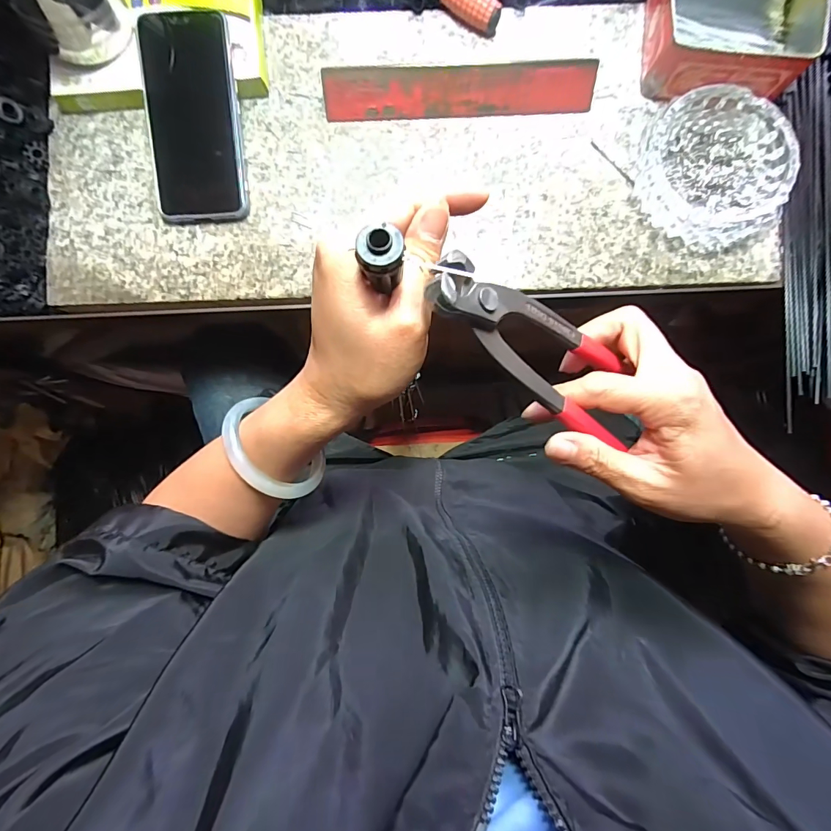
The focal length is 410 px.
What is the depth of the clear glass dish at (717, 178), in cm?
34.7
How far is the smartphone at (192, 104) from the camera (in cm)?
34.3
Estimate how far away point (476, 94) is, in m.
0.34
